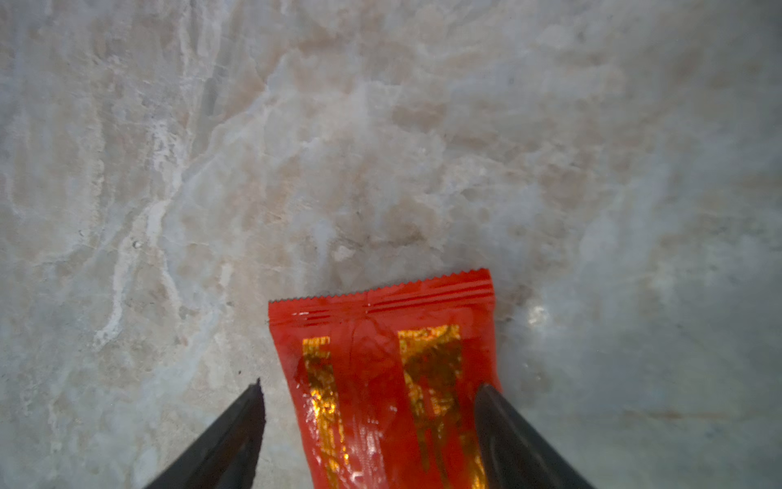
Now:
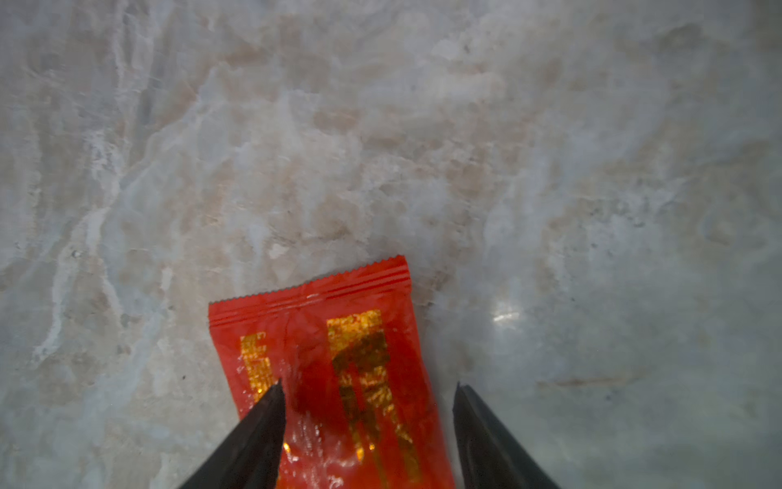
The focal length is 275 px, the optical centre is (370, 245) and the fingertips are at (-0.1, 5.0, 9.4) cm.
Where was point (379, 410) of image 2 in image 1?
[448, 425]
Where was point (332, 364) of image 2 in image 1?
[402, 376]
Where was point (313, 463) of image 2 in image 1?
[373, 474]
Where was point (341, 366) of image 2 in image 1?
[411, 379]
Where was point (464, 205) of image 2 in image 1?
[559, 215]
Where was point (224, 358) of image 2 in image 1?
[283, 358]
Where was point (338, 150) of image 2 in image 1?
[417, 149]
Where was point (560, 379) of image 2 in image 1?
[652, 410]
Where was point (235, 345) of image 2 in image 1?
[296, 347]
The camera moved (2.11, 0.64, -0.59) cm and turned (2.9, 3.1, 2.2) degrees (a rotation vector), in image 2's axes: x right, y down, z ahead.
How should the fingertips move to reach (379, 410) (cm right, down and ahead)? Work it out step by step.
In image 1: (448, 425)
Lens distortion: small
With the camera's turn undone = (448, 425) rotated by (-2.9, -3.1, -2.2) degrees = (442, 440)
Parallax in x = 442 - 379 = 63 px
Pixels from centre = 442 - 370 = 72 px
Depth = (focal length * move right - pixels from centre * move ahead) / parallax = (275 * 2.11 - 72 * (-0.59)) / 63 = (580.25 - (-42.48)) / 63 = 622.73 / 63 = 9.9 cm
Right of the camera ~ 0.3 cm
Down from the camera ~ 5.6 cm
Offset = (right, down, depth) - fingertips = (0.3, 5.6, 9.9) - (-0.1, 5.0, 9.4) = (0.4, 0.6, 0.5) cm
Is that point where the fingertips would close? yes
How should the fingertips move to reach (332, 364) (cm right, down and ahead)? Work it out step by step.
In image 1: (402, 376)
Lens distortion: small
With the camera's turn undone = (402, 376) rotated by (-2.9, -3.1, -2.2) degrees = (393, 392)
Parallax in x = 393 - 332 = 61 px
Pixels from centre = 393 - 370 = 23 px
Depth = (focal length * move right - pixels from centre * move ahead) / parallax = (275 * 2.11 - 23 * (-0.59)) / 61 = (580.25 - (-13.57)) / 61 = 593.82 / 61 = 9.7 cm
Right of the camera ~ -1.3 cm
Down from the camera ~ 4.0 cm
Offset = (right, down, depth) - fingertips = (-1.3, 4.0, 9.7) - (-0.1, 5.0, 9.4) = (-1.2, -1.0, 0.3) cm
Is that point where the fingertips would close? maybe
